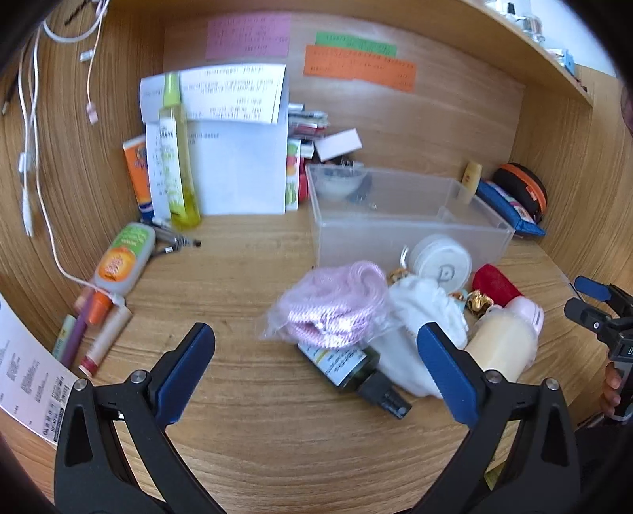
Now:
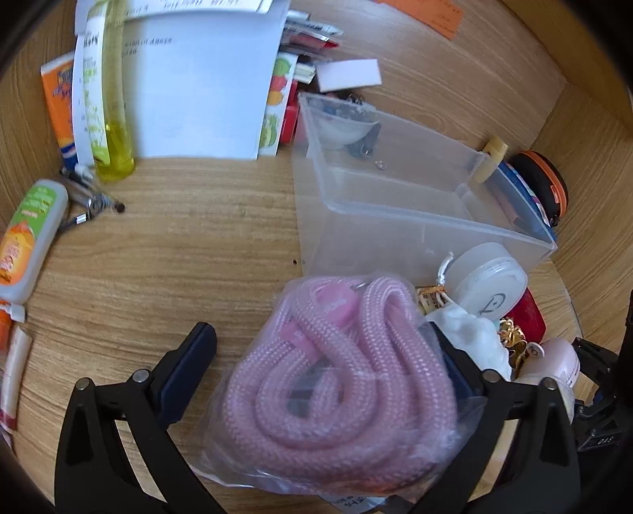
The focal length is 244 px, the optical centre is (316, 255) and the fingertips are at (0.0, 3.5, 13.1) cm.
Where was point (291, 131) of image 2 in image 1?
[305, 192]
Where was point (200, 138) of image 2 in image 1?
[245, 201]
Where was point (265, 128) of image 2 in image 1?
[287, 191]
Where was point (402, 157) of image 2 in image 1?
[389, 197]
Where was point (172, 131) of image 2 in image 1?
[226, 196]
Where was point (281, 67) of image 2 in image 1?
[291, 149]
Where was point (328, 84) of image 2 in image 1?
[324, 155]
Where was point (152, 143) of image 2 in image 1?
[212, 205]
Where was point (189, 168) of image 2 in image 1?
[240, 220]
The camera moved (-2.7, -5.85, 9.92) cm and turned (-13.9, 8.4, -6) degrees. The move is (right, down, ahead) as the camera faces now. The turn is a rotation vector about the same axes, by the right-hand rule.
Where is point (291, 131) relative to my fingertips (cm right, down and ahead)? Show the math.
Same point in image 1: (305, 192)
Lens distortion: too large to triangulate
Estimated depth ≈ 22.2 cm
Right of the camera ≈ -2.5 cm
Down from the camera ≈ -12.5 cm
Offset = (right, down, depth) − fingertips = (-2.5, -12.5, 22.2) − (0.0, 3.5, 13.1) = (-2.5, -16.0, 9.1) cm
Is that point where the fingertips would close? no
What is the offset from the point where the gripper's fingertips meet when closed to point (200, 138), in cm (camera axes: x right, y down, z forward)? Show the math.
Same point in image 1: (245, 201)
Lens distortion: too large to triangulate
Estimated depth ≈ 19.5 cm
Right of the camera ≈ -11.2 cm
Down from the camera ≈ -11.3 cm
Offset = (right, down, depth) − fingertips = (-11.2, -11.3, 19.5) − (0.0, 3.5, 13.1) = (-11.2, -14.8, 6.4) cm
Is that point where the fingertips would close? no
